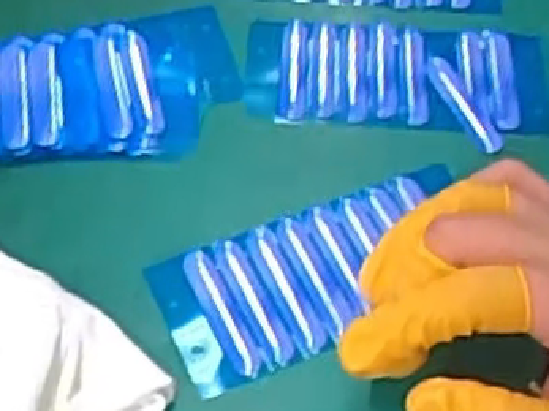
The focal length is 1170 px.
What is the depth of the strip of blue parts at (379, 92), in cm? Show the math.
Edges: (244, 74), (548, 94)
Real size: about 12.1 cm
Size in pixels = sqrt((548 - 244)^2 + (94 - 74)^2) = 305 px
Depth = focal length * real size / size in pixels = 1170 * 12.1 / 305 = 46.4 cm
